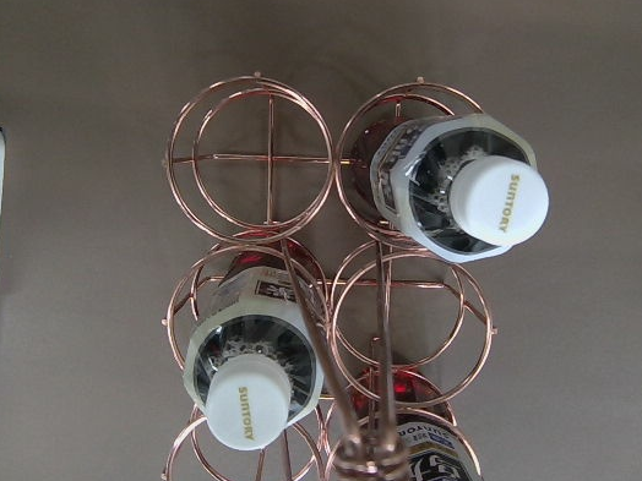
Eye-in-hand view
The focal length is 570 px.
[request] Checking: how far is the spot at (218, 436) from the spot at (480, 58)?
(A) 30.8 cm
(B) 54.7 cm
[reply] (A) 30.8 cm
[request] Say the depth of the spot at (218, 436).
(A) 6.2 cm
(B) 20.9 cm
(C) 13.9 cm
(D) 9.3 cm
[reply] (B) 20.9 cm
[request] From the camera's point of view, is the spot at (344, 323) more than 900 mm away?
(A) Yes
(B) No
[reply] (B) No
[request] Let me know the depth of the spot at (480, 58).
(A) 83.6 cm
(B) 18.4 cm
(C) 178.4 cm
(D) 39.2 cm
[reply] (D) 39.2 cm
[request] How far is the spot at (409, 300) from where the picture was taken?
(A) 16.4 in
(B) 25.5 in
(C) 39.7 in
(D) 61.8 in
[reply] (A) 16.4 in
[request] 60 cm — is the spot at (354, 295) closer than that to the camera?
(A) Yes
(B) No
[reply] (A) Yes
